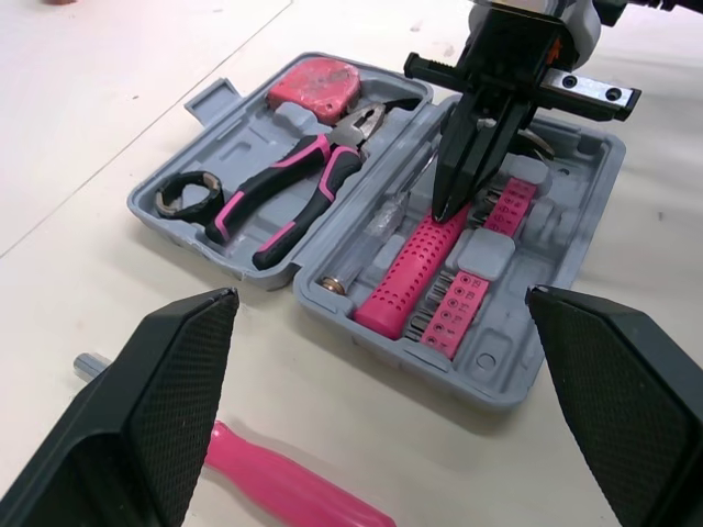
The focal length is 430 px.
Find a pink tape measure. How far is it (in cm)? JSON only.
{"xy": [315, 83], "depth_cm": 32.5}
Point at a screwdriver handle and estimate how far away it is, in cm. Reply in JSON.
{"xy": [288, 485], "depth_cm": 17.0}
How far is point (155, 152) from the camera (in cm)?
32.6
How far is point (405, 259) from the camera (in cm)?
21.8
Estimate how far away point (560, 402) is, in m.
0.09
